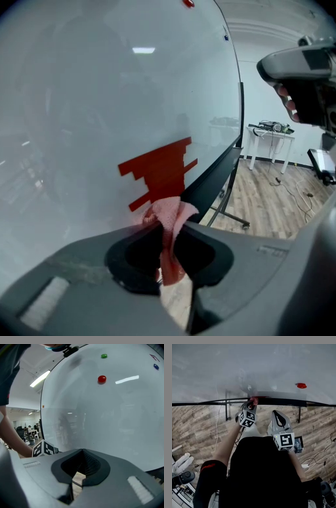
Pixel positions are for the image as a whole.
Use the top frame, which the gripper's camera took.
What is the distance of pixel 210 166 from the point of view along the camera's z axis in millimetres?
227

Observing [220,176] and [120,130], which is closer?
[120,130]

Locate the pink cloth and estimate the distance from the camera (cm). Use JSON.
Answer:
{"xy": [171, 223], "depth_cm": 9.1}

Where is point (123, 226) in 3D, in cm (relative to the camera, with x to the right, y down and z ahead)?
(-4.7, 6.3, 9.0)

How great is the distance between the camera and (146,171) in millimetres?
96

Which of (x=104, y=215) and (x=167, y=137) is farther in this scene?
(x=167, y=137)

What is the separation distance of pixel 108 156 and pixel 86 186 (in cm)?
2.8

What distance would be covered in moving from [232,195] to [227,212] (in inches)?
16.42

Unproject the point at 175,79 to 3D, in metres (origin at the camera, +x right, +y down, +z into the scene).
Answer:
(0.010, -0.101, 0.091)

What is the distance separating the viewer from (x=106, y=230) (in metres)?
0.075

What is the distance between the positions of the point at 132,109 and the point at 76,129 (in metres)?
0.044

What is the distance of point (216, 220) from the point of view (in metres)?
0.894

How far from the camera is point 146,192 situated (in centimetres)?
10.2

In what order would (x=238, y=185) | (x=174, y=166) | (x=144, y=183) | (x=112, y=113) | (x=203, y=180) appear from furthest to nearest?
(x=238, y=185)
(x=203, y=180)
(x=174, y=166)
(x=144, y=183)
(x=112, y=113)

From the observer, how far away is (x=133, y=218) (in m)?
0.098

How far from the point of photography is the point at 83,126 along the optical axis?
49mm

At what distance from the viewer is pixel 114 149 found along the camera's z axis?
6.9cm

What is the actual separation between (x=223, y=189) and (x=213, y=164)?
44.96 inches
